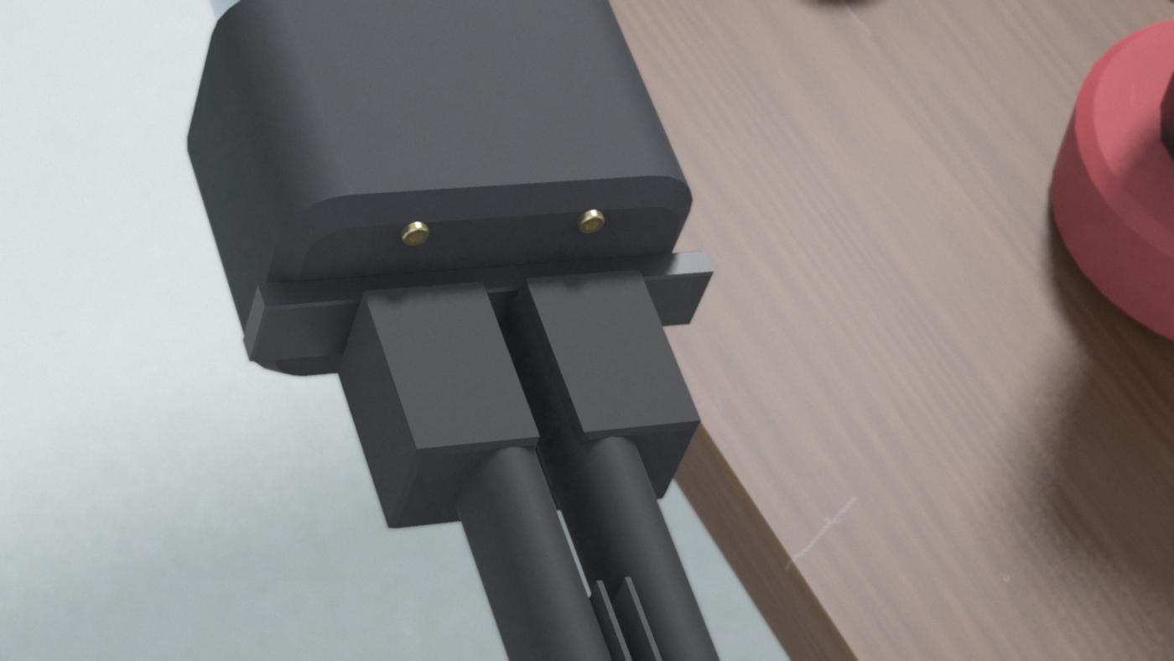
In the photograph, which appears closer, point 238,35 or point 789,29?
point 238,35

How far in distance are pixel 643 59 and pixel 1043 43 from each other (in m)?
0.12

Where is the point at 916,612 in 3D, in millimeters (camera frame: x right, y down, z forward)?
(80, 69, 712)

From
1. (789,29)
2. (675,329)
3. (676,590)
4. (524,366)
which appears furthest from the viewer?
(789,29)

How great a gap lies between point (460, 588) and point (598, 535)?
4.400 ft

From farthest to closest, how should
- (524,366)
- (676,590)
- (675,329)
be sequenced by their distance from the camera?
(675,329)
(524,366)
(676,590)

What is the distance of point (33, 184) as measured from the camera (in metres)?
2.01

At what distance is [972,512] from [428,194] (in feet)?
0.86

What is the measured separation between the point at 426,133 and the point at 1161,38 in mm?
339

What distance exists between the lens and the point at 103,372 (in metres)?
1.91

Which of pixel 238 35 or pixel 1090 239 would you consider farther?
pixel 1090 239

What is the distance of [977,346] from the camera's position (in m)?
0.77

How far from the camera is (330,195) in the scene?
509mm

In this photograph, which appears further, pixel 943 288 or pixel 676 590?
pixel 943 288

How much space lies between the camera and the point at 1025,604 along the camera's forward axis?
0.72 metres

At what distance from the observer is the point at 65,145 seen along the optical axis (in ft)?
6.68

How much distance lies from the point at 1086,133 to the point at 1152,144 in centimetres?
1.8

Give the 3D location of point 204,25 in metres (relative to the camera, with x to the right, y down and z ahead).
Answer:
(-0.279, -0.222, 2.126)

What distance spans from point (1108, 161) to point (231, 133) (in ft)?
1.02

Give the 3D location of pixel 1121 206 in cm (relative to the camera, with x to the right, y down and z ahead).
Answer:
(14.0, -3.2, 76.3)

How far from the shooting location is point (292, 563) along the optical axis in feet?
6.01

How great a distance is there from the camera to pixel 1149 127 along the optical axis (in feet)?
2.56

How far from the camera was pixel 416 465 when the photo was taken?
498 mm
